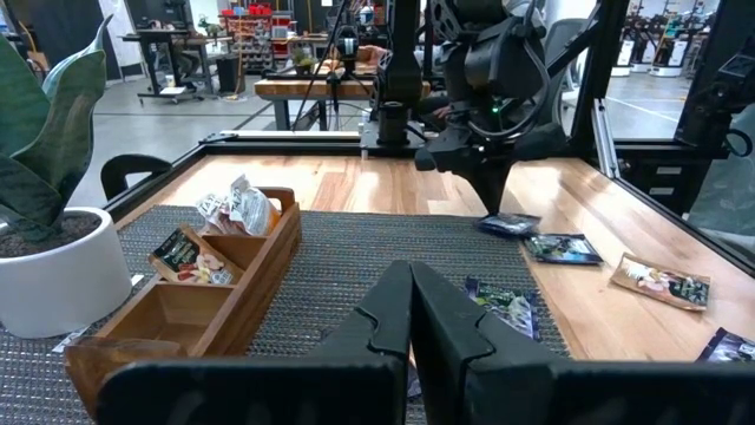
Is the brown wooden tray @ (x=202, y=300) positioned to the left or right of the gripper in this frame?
left
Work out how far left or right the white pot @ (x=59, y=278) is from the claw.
26.4cm to the left
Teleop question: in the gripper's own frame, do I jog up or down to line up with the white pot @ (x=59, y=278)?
down
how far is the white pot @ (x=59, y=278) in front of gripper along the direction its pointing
~16.6cm
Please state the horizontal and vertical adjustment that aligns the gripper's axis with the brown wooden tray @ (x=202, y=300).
15.2cm to the left; 11.0cm down
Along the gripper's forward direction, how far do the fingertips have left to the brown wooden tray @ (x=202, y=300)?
~16.4cm
